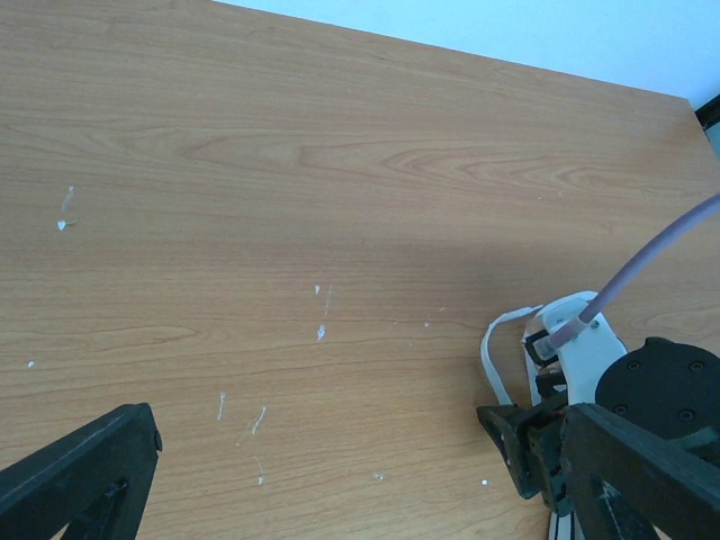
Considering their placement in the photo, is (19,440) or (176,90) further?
(176,90)

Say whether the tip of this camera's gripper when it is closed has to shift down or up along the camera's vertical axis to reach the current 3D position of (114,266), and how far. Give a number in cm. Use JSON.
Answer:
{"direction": "up", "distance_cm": 3.9}

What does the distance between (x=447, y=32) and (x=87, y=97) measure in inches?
16.85

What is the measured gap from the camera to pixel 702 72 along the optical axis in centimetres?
69.5

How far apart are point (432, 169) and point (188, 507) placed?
0.387m

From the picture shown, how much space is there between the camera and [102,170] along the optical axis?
365 millimetres

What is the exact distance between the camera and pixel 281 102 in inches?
17.89

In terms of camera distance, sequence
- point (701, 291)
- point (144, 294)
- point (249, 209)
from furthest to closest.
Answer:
point (701, 291)
point (249, 209)
point (144, 294)

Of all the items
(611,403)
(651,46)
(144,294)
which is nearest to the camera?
(611,403)

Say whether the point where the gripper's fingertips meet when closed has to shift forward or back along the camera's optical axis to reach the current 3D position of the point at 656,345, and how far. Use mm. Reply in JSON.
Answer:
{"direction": "forward", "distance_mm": 121}

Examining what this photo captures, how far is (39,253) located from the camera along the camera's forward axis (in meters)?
0.325

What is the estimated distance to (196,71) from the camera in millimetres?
435

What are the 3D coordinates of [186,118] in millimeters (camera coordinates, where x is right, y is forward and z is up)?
(-159, 411, 144)

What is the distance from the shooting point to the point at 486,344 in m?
0.418

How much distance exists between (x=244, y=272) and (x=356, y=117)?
222 mm

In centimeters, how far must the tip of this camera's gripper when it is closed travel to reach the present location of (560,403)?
25.4

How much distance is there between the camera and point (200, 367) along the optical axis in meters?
0.330

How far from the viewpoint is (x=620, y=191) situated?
1.902 ft

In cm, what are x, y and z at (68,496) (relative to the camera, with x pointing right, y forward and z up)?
(-4.5, 6.9, -3.5)

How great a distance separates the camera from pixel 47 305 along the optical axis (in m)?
0.313

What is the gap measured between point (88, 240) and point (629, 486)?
37.3 centimetres

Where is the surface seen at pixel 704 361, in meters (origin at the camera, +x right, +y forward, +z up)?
(0.158, 0.196, -0.040)

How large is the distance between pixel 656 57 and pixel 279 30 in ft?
1.848

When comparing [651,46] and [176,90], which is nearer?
[176,90]

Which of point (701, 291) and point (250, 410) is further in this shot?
point (701, 291)

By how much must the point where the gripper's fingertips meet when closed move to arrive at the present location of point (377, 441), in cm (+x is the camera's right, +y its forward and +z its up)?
(1.7, 25.5, -10.1)

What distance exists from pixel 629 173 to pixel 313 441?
0.557 metres
